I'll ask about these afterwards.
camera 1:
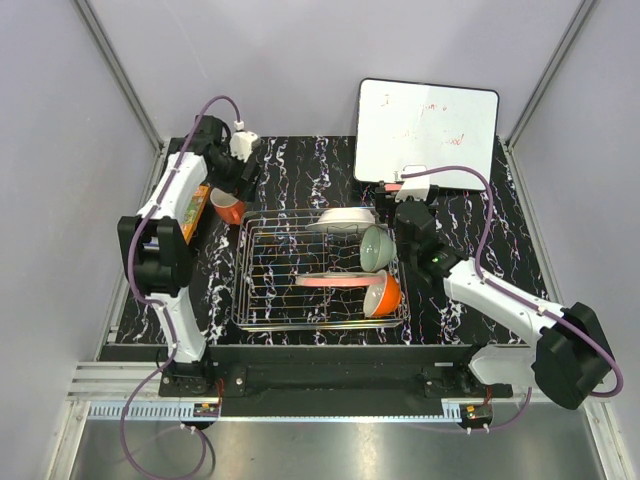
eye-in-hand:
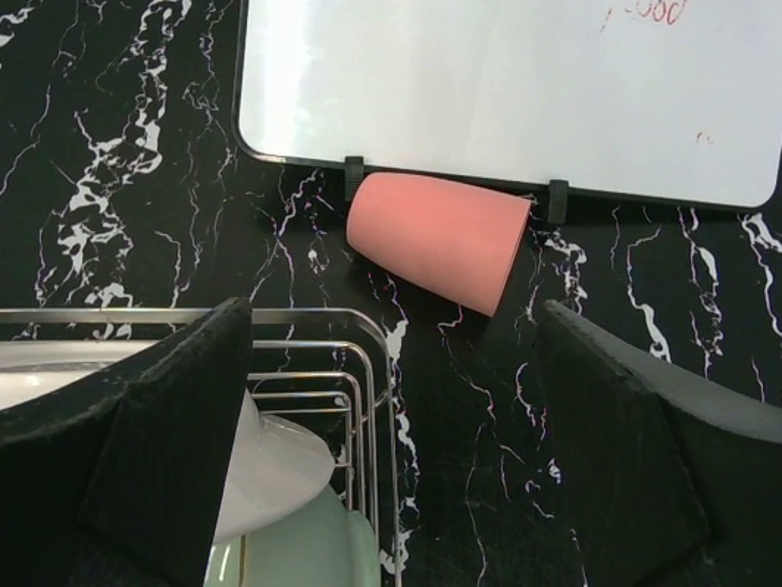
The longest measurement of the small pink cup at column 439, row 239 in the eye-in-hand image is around 107 mm.
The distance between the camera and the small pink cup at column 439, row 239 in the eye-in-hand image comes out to 345 mm.
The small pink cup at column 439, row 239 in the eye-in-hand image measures 67 mm across.
